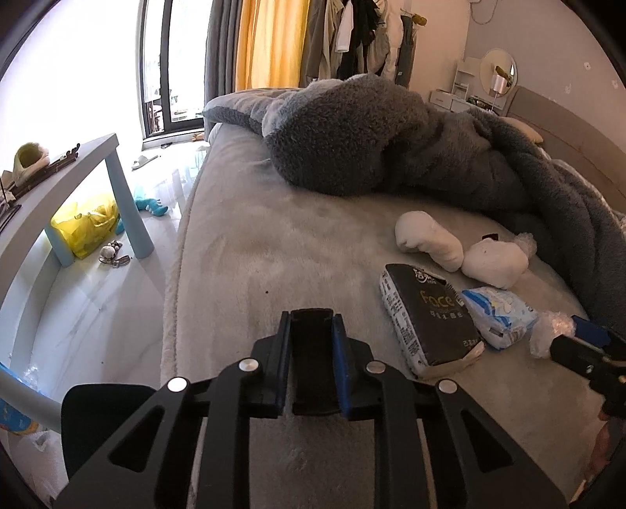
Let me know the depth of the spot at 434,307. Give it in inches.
4.9

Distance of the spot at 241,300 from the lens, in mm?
140

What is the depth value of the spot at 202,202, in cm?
23.8

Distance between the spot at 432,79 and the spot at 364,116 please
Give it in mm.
2374

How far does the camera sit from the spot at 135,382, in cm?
42.9

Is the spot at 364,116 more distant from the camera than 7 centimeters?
yes

